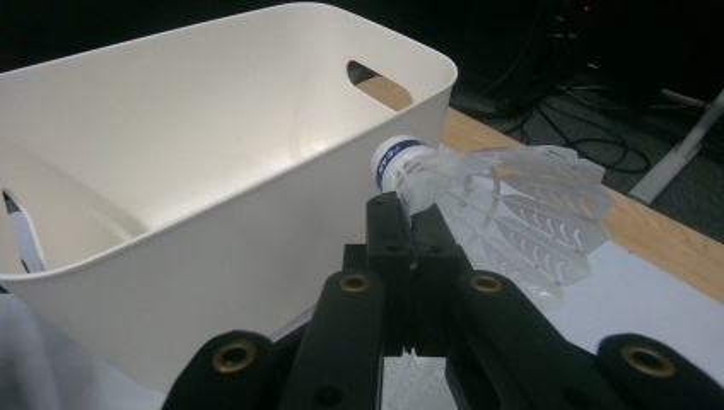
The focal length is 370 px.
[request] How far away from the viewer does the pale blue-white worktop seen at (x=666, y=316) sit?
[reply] 0.274 meters
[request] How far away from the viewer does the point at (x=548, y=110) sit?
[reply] 1.606 meters
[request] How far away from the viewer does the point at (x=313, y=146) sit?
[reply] 0.395 meters
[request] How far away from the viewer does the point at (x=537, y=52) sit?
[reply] 1.341 meters
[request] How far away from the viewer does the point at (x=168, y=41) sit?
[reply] 0.270 meters
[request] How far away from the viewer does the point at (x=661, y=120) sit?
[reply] 1.546 meters
